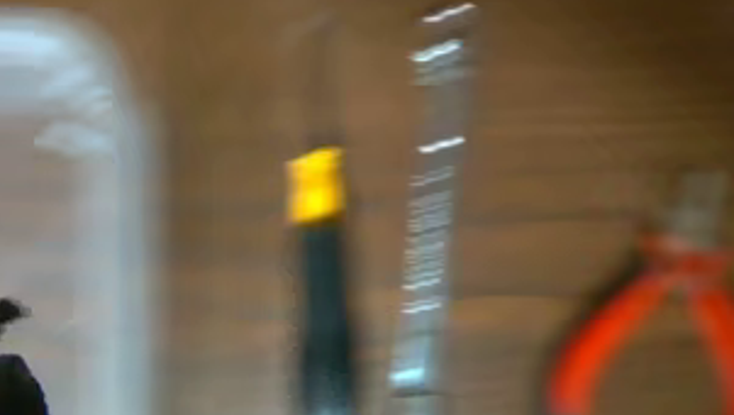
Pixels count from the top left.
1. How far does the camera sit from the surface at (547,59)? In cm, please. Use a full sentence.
The range from the camera to the surface at (547,59) is 28.4 centimeters.
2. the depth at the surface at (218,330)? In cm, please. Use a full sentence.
The distance between the lens and the surface at (218,330) is 28.4 centimeters.
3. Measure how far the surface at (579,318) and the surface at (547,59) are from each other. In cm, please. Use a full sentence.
Taking depth into account, the surface at (579,318) and the surface at (547,59) are 9.5 centimeters apart.
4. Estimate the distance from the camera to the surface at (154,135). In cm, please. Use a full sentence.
Measured from the camera, the surface at (154,135) is 28.0 centimeters away.
